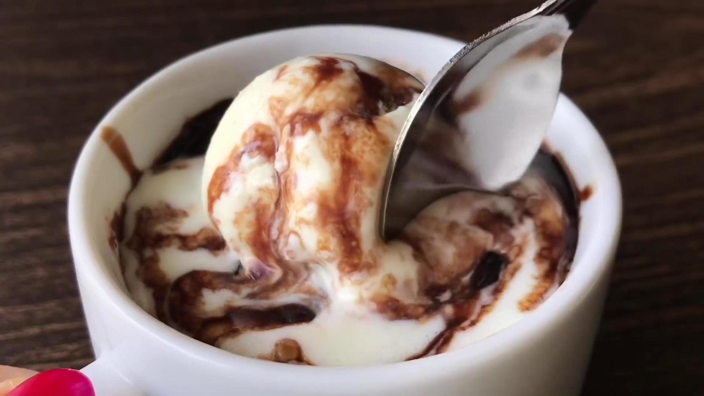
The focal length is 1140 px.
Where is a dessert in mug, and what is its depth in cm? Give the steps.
Pixel: (317, 226)
Edge pixels: (124, 205), (571, 258)
Span in pixels = √((571 − 124)² + (258 − 205)²) = 450 px
Physical span ≈ 7.6 cm
Depth = focal length × physical span / span in pixels = 1140 × 7.6 / 450 = 19.3 cm
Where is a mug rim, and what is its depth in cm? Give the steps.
Pixel: (380, 371)
Edge pixels: (72, 240), (608, 261)
Span in pixels = √((608 − 72)² + (261 − 240)²) = 536 px
Physical span ≈ 8.0 cm
Depth = focal length × physical span / span in pixels = 1140 × 8.0 / 536 = 17.0 cm
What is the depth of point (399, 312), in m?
0.185
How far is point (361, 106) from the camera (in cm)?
19.4
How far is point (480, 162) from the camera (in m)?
0.200
